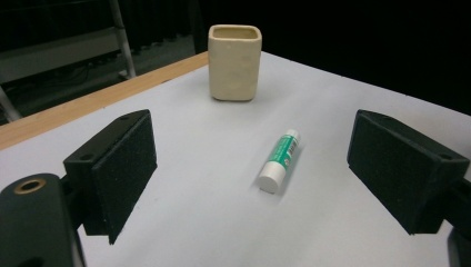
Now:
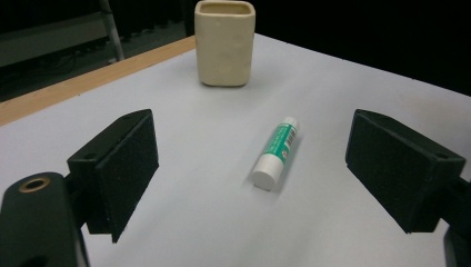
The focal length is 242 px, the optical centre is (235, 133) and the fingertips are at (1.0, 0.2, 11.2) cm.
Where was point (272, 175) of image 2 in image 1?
[276, 180]
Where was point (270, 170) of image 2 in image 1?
[274, 175]
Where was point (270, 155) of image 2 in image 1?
[274, 162]
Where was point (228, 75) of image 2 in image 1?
[236, 90]
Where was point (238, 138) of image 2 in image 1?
[245, 148]
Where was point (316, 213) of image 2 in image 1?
[314, 212]
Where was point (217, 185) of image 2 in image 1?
[226, 188]
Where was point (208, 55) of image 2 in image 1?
[219, 73]
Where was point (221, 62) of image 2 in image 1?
[231, 80]
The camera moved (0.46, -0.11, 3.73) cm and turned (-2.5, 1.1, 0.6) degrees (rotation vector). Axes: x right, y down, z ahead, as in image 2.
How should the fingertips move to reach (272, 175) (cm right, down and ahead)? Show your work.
Same point in image 1: (276, 180)
Lens distortion: small
Corrected for the turn = (276, 180) rotated by (2.5, -1.1, -0.6) degrees = (271, 169)
Disparity in y = 169 - 175 = -6 px, too small to triangulate
Depth ~ 22.4 cm
Right of the camera = (x - centre x) * depth / focal length = (272 - 235) * 22.4 / 242 = 3.4 cm
Down from the camera = (y - centre y) * depth / focal length = (175 - 133) * 22.4 / 242 = 3.9 cm
Offset = (right, down, depth) - fingertips = (3.4, 3.9, 22.4) - (1.0, 0.2, 11.2) = (2.4, 3.7, 11.2) cm
Is that point where the fingertips would close? no
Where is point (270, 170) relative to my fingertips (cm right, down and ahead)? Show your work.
Same point in image 1: (274, 175)
Lens distortion: small
Corrected for the turn = (274, 175) rotated by (2.5, -1.1, -0.6) degrees = (269, 164)
Disparity in y = 164 - 170 = -6 px, too small to triangulate
Depth ~ 22.7 cm
Right of the camera = (x - centre x) * depth / focal length = (270 - 235) * 22.7 / 242 = 3.3 cm
Down from the camera = (y - centre y) * depth / focal length = (170 - 133) * 22.7 / 242 = 3.5 cm
Offset = (right, down, depth) - fingertips = (3.3, 3.5, 22.7) - (1.0, 0.2, 11.2) = (2.3, 3.3, 11.5) cm
Is that point where the fingertips would close? no
